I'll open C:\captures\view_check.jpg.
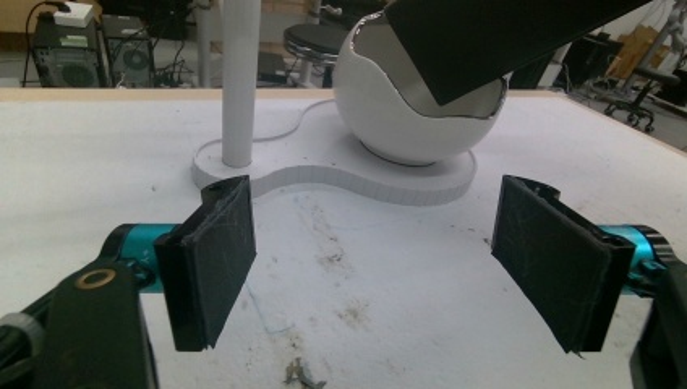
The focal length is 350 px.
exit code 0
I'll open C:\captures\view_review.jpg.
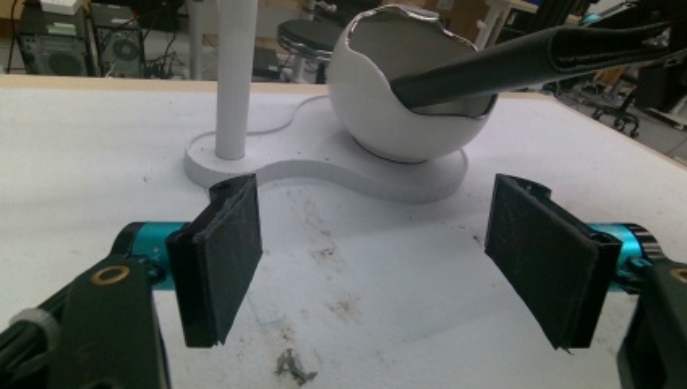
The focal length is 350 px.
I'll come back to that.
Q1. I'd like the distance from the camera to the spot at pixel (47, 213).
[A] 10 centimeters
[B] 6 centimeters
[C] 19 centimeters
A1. [C]

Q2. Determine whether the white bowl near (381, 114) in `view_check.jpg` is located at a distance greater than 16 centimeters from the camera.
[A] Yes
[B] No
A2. [A]

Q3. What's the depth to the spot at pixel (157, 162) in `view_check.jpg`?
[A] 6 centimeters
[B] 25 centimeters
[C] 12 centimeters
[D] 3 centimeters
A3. [B]

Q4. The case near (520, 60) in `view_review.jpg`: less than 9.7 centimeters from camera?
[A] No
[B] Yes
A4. [A]

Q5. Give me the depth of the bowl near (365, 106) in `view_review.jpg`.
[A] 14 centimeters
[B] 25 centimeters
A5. [B]

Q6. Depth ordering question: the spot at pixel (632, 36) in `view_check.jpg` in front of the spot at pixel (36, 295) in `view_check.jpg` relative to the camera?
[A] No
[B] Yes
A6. [A]

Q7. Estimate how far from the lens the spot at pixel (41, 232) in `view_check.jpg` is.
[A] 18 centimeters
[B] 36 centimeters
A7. [A]

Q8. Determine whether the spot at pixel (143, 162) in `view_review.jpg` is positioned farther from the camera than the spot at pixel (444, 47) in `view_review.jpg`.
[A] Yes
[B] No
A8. [B]

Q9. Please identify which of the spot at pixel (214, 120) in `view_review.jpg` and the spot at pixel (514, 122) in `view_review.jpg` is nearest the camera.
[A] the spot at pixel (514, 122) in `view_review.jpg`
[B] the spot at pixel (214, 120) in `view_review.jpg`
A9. [B]

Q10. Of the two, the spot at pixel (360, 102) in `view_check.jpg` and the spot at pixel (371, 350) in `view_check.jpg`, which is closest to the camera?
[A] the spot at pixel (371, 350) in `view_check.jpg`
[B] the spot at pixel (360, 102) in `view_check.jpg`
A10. [A]

